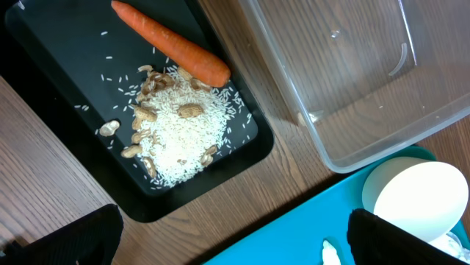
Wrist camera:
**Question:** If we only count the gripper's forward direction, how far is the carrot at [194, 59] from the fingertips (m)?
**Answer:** 0.173m.

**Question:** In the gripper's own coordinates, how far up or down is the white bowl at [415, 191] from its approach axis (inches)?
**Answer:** Down: 4.6in.

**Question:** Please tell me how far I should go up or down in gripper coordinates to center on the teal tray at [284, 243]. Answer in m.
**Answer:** Down: 0.223m.

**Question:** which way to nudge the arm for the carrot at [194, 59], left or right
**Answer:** Left.

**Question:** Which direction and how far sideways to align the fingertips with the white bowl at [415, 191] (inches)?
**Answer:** Right: 8.5in.

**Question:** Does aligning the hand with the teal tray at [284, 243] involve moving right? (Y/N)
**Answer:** Y.

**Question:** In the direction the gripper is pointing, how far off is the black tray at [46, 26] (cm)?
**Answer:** 19.0cm.

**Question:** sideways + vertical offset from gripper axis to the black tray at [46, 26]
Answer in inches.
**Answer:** Left: 7.5in and up: 2.5in.

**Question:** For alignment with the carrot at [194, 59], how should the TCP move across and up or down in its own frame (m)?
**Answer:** Left: 0.041m and up: 0.034m.

